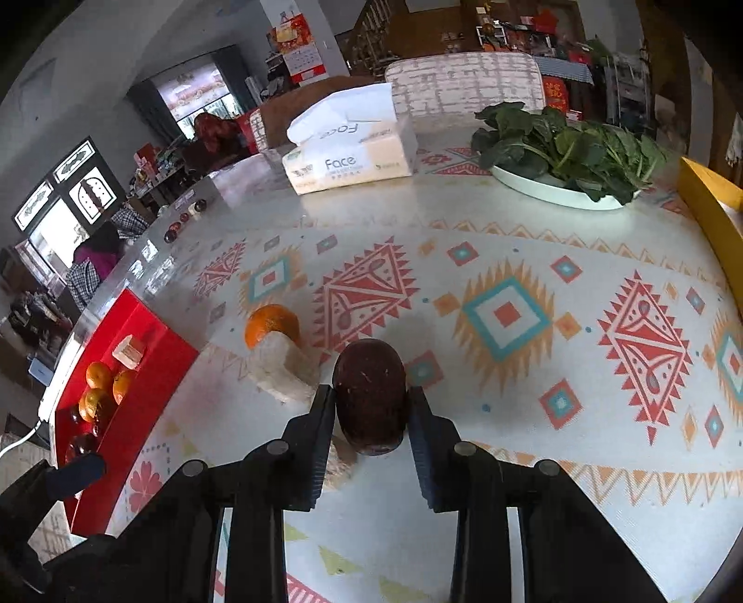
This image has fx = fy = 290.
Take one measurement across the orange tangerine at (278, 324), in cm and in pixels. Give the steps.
Actual span ~ 3.2 cm
Opposite edges: (245, 328), (299, 322)
Span in pixels = sqrt((299 - 245)**2 + (328 - 322)**2) = 54 px
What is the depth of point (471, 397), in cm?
12.3
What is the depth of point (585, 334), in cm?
11.9
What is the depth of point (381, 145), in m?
0.241
